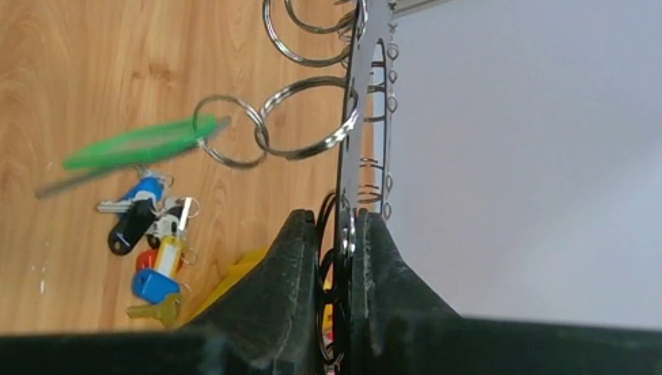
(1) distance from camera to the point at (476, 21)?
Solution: 88.8 centimeters
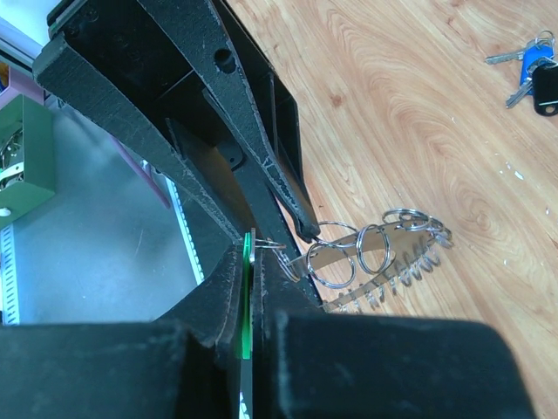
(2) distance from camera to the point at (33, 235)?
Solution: 60.4 centimeters
